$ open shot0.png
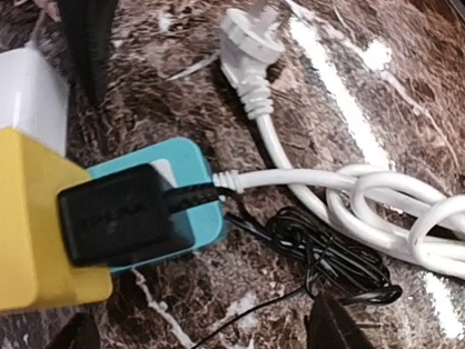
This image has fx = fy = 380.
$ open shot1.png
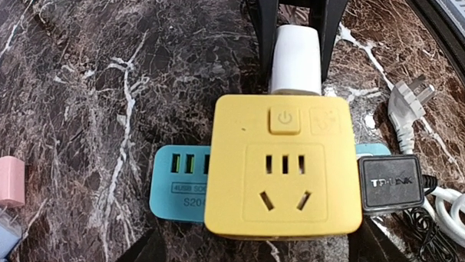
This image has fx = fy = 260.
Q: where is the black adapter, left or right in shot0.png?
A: left
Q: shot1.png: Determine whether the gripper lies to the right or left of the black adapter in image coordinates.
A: left
